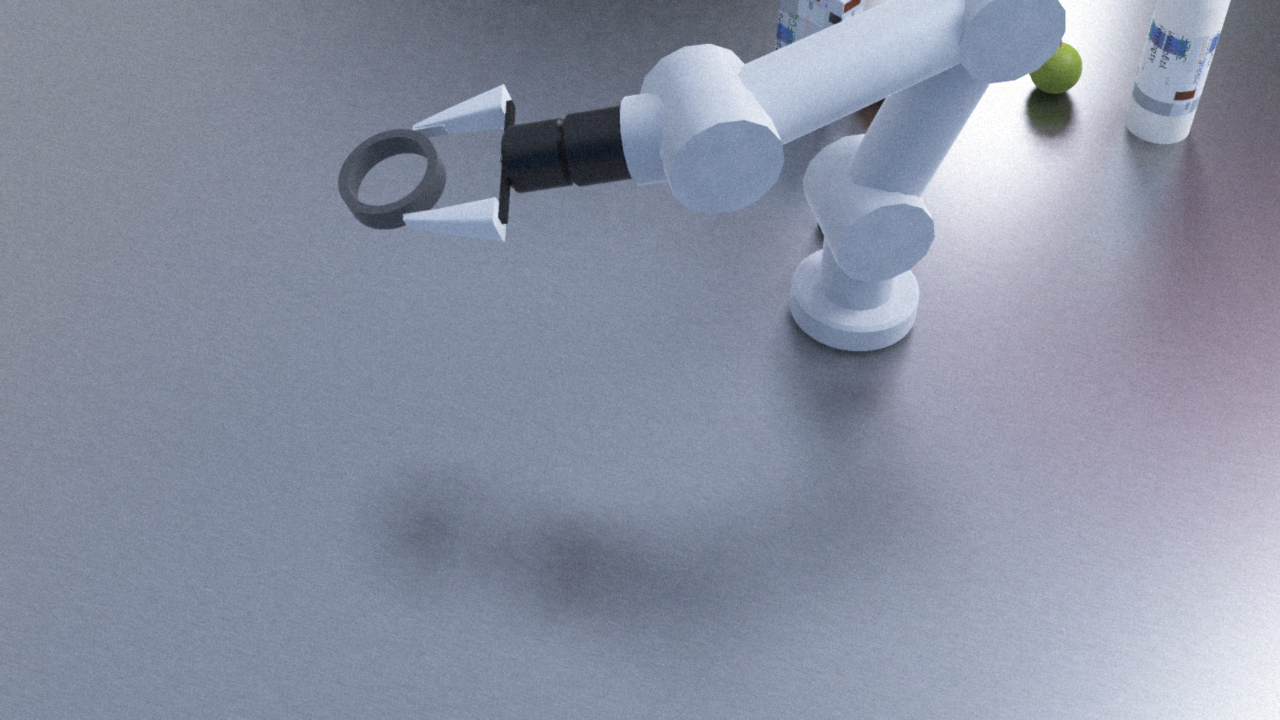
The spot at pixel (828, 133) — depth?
2.02 meters
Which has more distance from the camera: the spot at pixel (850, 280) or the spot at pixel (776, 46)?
the spot at pixel (776, 46)
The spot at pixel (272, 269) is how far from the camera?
1.83 meters
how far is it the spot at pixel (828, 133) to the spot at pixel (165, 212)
0.76 meters
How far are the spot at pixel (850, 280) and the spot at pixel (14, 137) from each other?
0.98 meters
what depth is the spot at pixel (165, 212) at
1.89 meters
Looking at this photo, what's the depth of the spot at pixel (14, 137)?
1.98 meters
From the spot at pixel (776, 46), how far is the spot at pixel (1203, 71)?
0.48 meters
